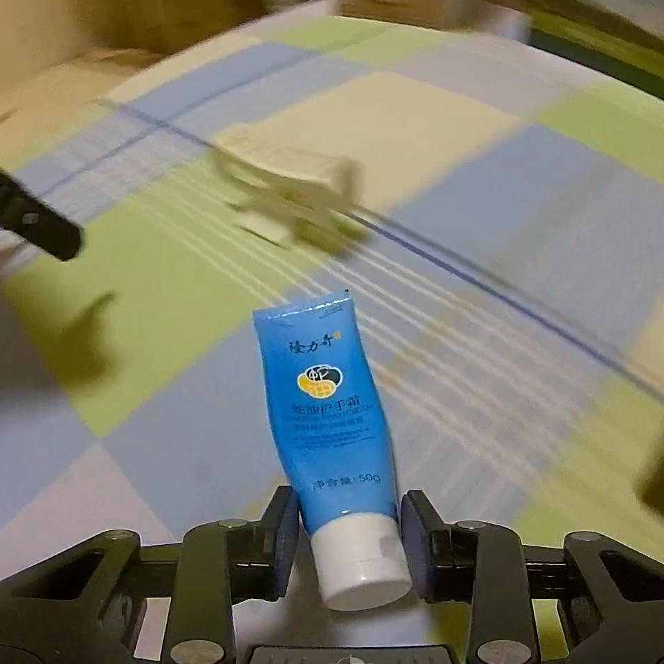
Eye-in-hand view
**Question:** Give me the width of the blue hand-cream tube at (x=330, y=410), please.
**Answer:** About 1.3 inches.

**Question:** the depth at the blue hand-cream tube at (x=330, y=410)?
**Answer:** About 6.2 inches.

